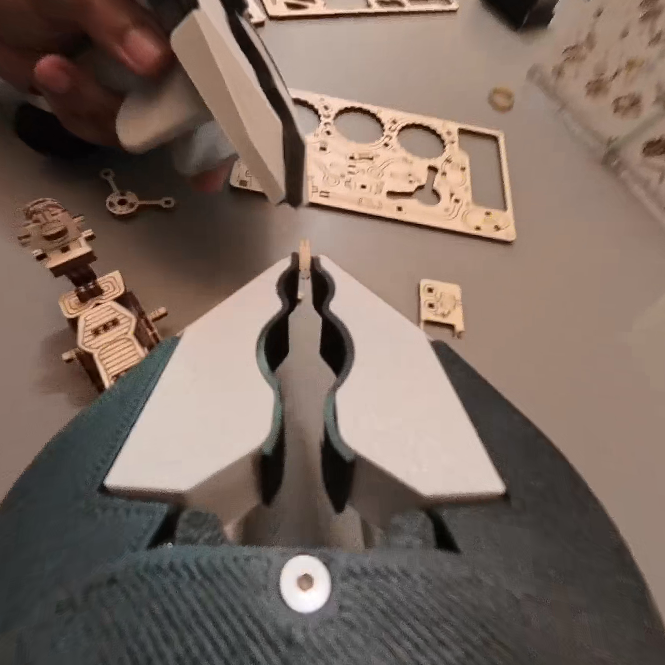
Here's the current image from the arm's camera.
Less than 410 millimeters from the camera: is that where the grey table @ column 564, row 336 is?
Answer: Yes
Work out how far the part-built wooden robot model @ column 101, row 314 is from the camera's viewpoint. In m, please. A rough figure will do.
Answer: 0.14
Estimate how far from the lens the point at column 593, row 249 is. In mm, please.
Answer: 254
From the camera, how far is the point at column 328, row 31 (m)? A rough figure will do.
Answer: 0.29
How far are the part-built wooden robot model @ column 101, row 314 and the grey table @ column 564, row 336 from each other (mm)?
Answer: 217
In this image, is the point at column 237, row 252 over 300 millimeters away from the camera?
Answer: No
